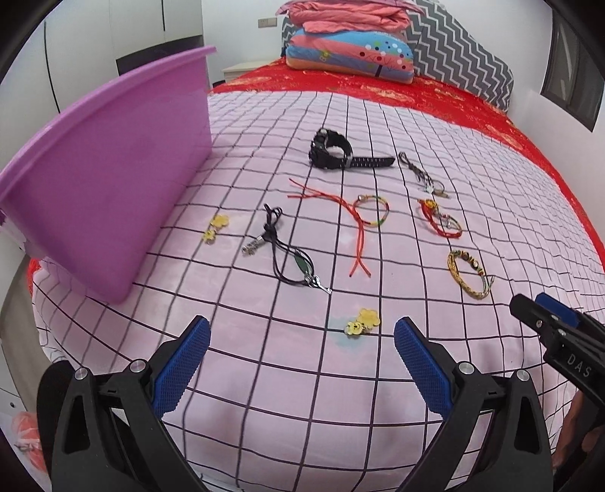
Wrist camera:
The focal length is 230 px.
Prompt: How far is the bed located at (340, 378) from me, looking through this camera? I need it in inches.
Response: Around 6.3 in.

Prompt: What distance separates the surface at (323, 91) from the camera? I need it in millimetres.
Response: About 630 mm.

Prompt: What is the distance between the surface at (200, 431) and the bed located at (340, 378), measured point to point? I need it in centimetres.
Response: Looks like 12.0 cm.

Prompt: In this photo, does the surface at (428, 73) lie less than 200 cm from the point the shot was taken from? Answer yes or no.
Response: yes

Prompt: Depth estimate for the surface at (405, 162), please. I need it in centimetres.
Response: About 34.7 cm from the camera.

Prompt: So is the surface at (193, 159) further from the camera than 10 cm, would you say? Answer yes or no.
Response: yes

